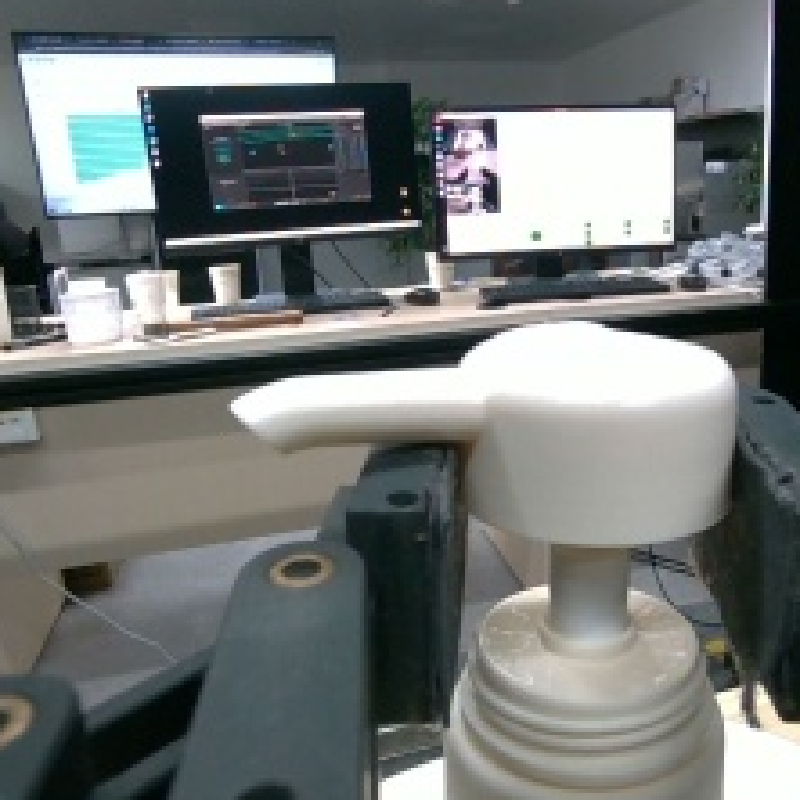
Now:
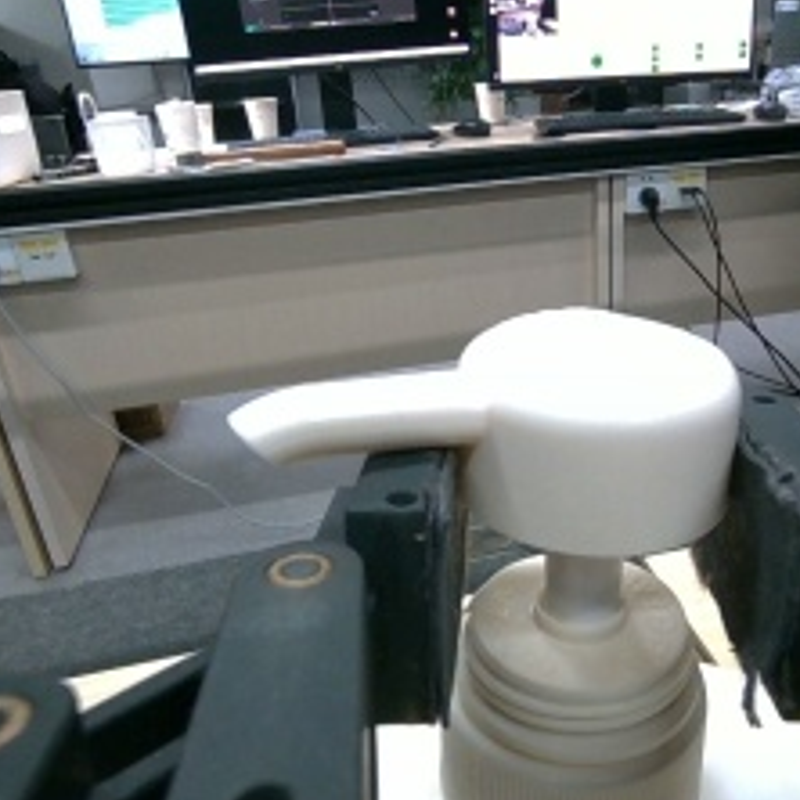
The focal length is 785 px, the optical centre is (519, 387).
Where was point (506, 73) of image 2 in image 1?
[453, 246]
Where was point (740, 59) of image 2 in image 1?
[665, 234]
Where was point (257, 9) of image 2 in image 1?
[226, 190]
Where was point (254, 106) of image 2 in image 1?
[218, 272]
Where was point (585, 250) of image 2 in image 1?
hidden
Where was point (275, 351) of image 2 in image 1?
[229, 507]
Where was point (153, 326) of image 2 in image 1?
[110, 485]
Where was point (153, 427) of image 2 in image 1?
[100, 578]
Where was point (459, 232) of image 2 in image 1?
hidden
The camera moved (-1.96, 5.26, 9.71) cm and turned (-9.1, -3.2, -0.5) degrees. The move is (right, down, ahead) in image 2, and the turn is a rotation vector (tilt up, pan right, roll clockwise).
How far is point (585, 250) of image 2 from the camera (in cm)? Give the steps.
In image 1: hidden, so can't triangulate
Depth ≈ 153.7 cm
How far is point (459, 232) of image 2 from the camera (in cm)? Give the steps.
In image 1: hidden, so can't triangulate
Depth ≈ 147.1 cm
